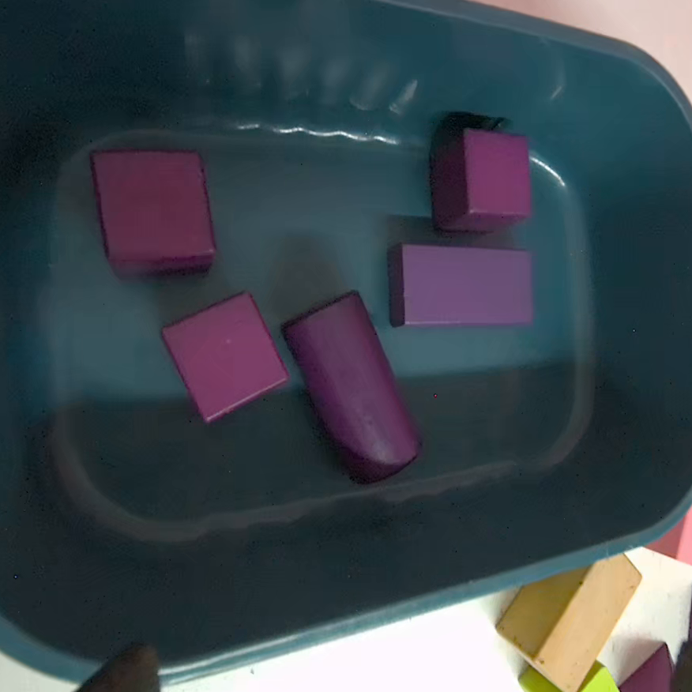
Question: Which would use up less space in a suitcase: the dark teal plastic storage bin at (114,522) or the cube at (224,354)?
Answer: The cube.

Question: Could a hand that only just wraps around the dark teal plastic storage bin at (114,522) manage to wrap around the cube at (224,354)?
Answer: Yes.

